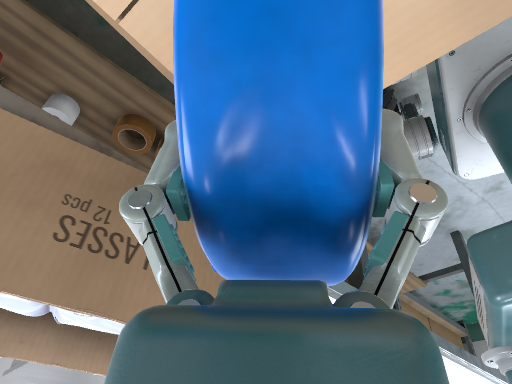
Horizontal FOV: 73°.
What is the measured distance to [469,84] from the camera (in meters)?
0.565

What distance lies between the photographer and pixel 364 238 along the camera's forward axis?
0.338 ft

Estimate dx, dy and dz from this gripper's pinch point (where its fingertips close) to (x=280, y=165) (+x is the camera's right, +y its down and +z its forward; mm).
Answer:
(-1, 10, -24)

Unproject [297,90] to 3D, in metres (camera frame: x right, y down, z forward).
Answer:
(0.011, -0.026, 0.088)

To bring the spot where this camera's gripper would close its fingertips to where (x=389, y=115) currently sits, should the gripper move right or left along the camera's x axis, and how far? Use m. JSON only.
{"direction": "right", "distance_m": 0.035}

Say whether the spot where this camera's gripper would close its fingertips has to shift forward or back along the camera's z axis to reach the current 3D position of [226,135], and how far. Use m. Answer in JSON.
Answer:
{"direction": "back", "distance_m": 0.027}

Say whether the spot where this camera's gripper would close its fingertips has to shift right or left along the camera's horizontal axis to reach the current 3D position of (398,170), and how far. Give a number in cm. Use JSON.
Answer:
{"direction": "right", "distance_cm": 3.1}

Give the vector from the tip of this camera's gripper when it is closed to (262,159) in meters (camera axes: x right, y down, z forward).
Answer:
(-0.006, 0.008, -0.024)

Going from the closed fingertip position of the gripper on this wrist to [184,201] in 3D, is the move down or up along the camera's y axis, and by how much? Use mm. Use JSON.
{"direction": "down", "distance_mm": 20}

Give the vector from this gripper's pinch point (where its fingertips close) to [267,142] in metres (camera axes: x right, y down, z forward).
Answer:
(-0.005, 0.004, -0.026)

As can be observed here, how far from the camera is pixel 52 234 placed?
0.293 m

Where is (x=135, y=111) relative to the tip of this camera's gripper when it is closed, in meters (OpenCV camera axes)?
(-0.344, -0.207, 0.838)

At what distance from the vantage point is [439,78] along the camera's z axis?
1.880ft

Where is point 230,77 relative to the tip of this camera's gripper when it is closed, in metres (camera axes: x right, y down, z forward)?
(-0.014, -0.012, -0.030)

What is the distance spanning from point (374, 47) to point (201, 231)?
70mm

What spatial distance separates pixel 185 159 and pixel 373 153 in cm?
5.1

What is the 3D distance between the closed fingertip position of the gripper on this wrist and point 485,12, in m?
0.176

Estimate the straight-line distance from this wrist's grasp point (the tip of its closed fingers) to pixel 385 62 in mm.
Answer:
152

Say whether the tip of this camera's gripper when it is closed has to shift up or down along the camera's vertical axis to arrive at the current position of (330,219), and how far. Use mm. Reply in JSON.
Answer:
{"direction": "down", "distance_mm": 25}

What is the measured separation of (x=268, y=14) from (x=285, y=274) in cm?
8.0
